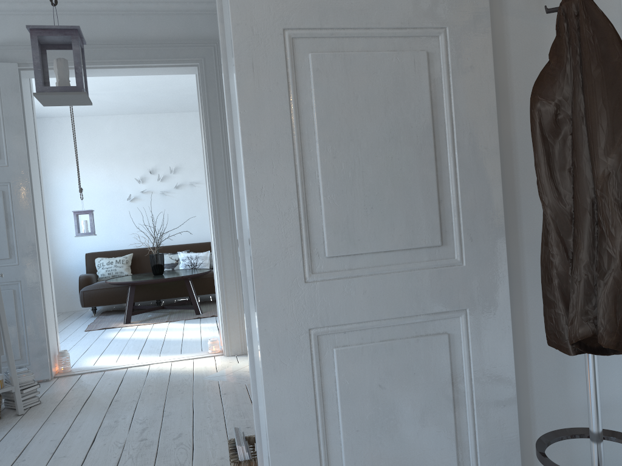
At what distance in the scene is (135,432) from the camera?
9.26 ft

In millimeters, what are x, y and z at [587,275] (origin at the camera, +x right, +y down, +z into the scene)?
(544, 65, 1059)

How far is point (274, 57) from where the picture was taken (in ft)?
4.16

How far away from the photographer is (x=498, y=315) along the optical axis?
141cm

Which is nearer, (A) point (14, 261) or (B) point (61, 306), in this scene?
(A) point (14, 261)

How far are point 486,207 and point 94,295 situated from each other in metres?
6.51

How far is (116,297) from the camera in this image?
702cm

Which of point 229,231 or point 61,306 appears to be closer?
point 229,231

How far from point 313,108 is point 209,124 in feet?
10.2

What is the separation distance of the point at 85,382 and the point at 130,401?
735 mm

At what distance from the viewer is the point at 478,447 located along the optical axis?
1.40 meters

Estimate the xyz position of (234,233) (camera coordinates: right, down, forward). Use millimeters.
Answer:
(-613, -72, 4296)

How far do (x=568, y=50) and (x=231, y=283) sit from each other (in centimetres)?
350

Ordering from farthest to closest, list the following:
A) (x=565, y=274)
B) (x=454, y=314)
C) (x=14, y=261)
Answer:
(x=14, y=261), (x=454, y=314), (x=565, y=274)

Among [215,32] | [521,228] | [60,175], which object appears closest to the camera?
[521,228]

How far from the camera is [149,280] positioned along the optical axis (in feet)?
20.3

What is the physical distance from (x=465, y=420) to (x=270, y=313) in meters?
0.59

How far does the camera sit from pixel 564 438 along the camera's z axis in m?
1.30

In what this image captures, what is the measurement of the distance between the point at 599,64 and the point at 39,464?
274cm

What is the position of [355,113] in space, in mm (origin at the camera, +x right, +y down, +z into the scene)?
(107, -317, 1313)

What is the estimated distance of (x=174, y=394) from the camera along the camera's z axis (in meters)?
3.43

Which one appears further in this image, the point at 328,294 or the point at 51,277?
the point at 51,277

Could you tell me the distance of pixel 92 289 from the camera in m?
7.00
